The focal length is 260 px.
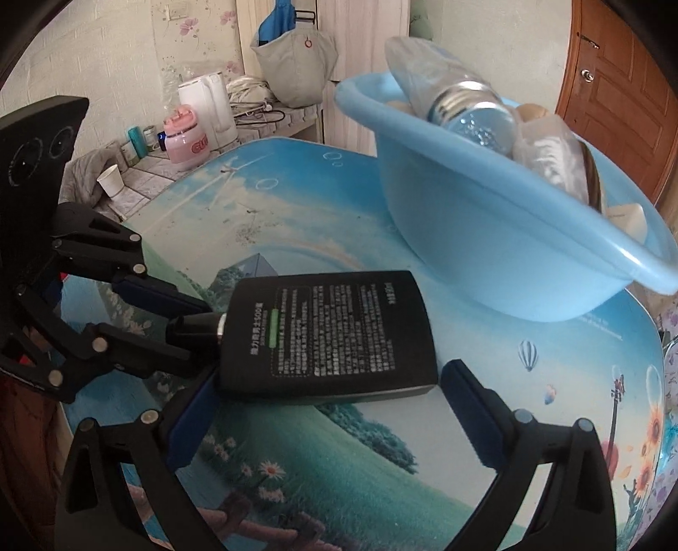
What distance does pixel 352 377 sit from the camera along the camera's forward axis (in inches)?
3.65

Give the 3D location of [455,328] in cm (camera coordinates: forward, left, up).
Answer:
(12.7, -6.3, -2.2)

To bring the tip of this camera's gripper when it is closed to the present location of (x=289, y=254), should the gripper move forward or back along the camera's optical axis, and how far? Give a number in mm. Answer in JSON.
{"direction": "forward", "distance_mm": 31}

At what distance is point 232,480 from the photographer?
0.268ft

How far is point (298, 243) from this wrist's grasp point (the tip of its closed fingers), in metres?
0.078

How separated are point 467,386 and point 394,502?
0.187 feet

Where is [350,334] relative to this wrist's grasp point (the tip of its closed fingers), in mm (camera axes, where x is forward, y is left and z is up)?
(-28, -5, 17)

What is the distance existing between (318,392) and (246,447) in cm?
4.4

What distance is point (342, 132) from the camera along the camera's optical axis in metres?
0.919

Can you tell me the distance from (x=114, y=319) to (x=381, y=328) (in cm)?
17.4

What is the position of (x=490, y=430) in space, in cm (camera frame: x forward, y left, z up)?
(6.3, -5.0, -4.6)

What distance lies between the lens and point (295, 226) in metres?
0.178

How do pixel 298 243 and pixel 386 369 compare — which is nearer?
pixel 386 369

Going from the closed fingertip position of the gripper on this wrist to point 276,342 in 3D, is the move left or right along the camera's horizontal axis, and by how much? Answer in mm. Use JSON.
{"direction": "left", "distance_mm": 25}

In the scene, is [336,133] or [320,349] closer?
[320,349]

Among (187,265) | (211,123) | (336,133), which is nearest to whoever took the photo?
(187,265)

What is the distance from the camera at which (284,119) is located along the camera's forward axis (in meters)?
0.693

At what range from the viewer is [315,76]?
2.153 feet

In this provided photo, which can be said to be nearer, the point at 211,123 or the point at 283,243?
the point at 283,243

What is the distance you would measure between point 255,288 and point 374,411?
3.02 inches

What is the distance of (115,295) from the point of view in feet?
0.469

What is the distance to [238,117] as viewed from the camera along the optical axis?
701 mm

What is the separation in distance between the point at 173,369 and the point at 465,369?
0.414 ft

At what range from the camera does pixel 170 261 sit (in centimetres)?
16.2

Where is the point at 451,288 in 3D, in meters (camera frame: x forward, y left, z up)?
(0.142, -0.068, -0.002)

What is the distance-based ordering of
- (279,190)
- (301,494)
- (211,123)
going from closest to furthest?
1. (301,494)
2. (279,190)
3. (211,123)

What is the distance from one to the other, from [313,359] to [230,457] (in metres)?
0.060
